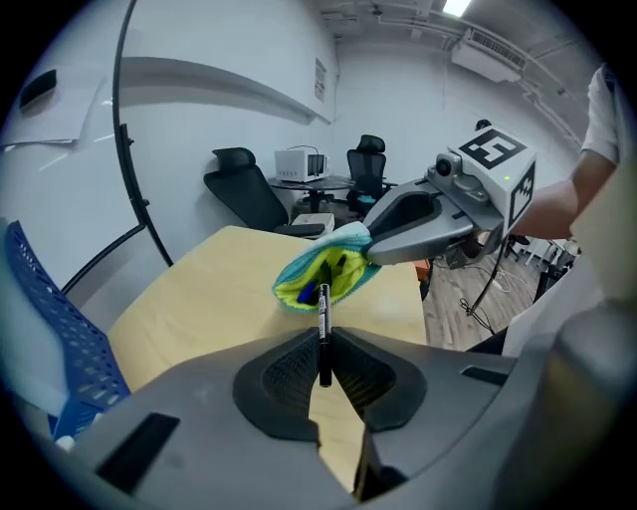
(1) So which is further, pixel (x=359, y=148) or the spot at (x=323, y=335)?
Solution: Pixel (x=359, y=148)
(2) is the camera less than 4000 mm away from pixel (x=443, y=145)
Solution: Yes
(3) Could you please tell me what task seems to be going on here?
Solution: A marker is being put into or taken out of a soft pouch using two grippers.
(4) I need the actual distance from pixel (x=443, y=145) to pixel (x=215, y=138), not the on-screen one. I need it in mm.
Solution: Roughly 3059 mm
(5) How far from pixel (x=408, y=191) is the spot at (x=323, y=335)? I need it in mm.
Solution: Roughly 170 mm
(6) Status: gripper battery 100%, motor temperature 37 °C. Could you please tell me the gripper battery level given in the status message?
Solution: The gripper battery level is 100%.
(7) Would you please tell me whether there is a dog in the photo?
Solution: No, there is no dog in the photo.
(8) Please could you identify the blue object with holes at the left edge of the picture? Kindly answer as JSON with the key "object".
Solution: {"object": "blue plastic basket"}
